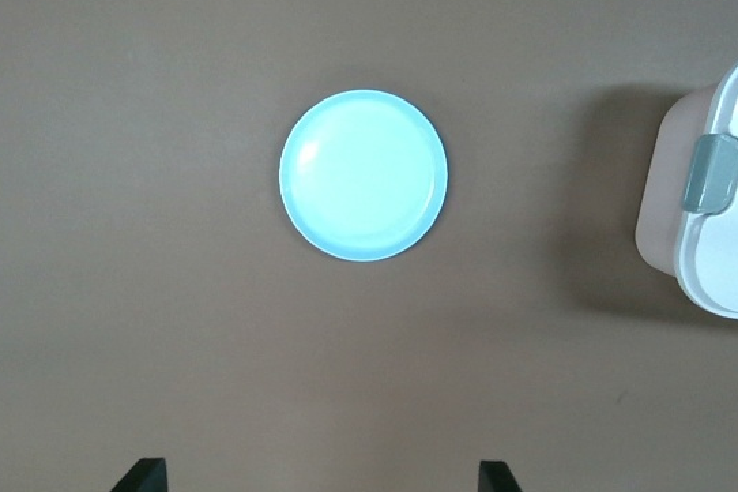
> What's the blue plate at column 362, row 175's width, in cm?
Around 18.7 cm across.
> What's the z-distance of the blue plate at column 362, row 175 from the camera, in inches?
It's 23.3 in away.
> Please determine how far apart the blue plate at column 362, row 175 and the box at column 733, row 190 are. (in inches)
I get 13.7 in.
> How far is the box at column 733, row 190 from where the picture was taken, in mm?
441 mm or so.
